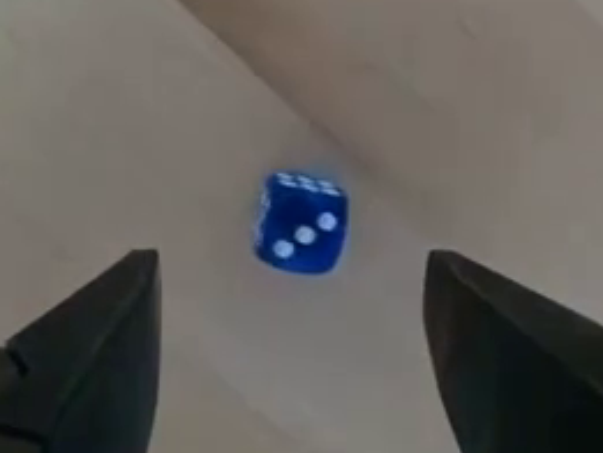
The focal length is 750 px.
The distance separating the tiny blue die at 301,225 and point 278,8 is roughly 37 mm.
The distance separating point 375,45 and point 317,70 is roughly 11 mm.
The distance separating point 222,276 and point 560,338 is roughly 70 mm.
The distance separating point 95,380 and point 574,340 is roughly 48 mm.
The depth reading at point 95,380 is 71 mm.
